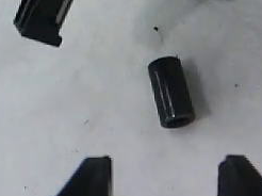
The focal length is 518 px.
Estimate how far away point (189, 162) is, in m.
0.260
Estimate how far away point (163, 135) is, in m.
0.271
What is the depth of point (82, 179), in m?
0.101
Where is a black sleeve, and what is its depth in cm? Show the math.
Position in the image: (170, 93)
Edge pixels: (162, 58), (179, 127)
Size in the image = sqrt((179 - 162)^2 + (127 - 58)^2) = 71 px
Actual size: about 3.8 cm
Distance = focal length * actual size / size in the image = 518 * 3.8 / 71 = 27.7 cm
